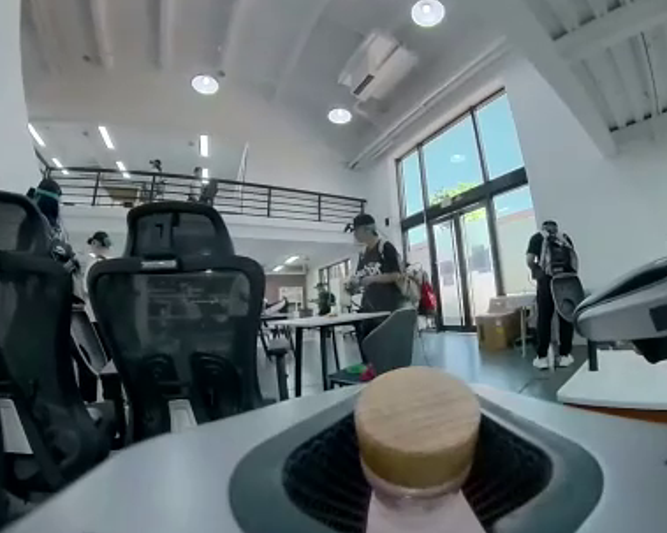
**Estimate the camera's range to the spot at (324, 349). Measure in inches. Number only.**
69.5

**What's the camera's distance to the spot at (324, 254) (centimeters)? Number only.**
695.0

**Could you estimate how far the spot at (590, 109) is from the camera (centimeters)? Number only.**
144.1

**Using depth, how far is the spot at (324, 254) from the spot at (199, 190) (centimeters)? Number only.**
321.0

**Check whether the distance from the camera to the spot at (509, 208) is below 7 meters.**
Yep

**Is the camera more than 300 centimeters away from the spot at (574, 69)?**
Nope

